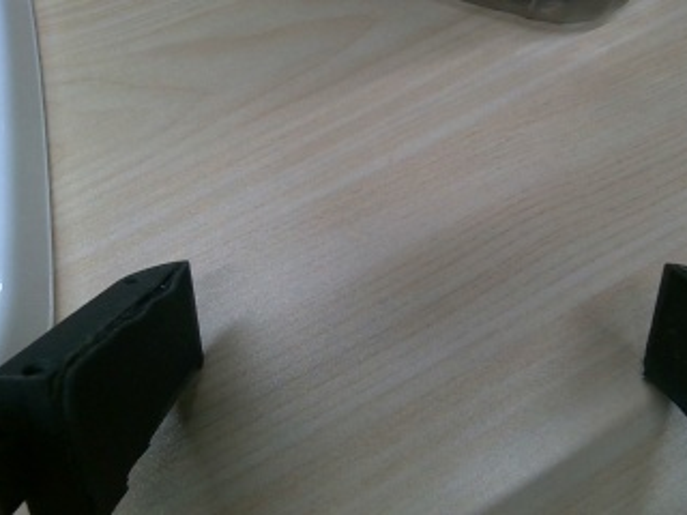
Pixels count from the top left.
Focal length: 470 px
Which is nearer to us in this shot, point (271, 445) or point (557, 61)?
point (271, 445)
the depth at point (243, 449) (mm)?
94 millimeters
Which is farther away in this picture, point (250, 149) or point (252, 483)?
point (250, 149)
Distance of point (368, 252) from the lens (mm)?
110 millimeters
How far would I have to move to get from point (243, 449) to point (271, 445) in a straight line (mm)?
6 millimeters
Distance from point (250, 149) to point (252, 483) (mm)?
80 millimeters
